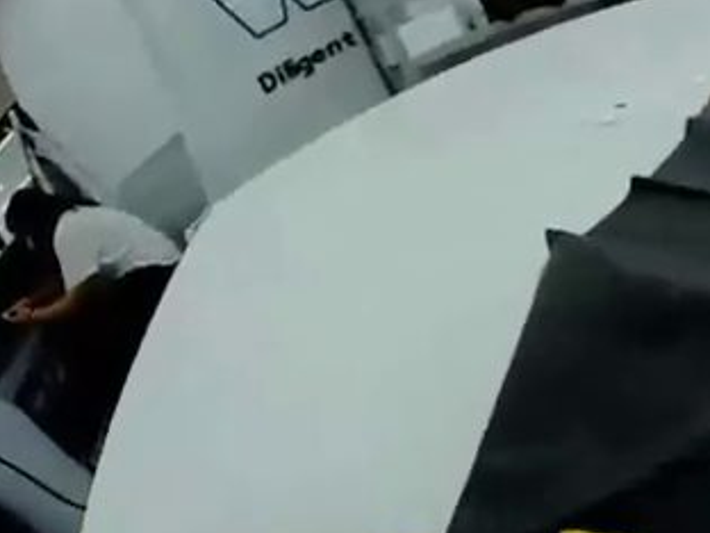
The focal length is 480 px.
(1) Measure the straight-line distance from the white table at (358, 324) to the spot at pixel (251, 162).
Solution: 230.8 cm
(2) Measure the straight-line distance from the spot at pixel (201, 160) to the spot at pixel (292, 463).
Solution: 239.2 cm
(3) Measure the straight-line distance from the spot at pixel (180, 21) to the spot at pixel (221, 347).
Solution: 235.5 cm
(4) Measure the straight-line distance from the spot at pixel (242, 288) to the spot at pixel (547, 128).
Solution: 28.8 cm
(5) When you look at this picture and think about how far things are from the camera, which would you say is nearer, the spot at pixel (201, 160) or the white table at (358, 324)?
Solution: the white table at (358, 324)
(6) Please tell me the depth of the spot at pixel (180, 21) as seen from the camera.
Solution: 212.2 cm
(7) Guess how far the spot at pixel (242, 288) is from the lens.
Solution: 41.8 cm
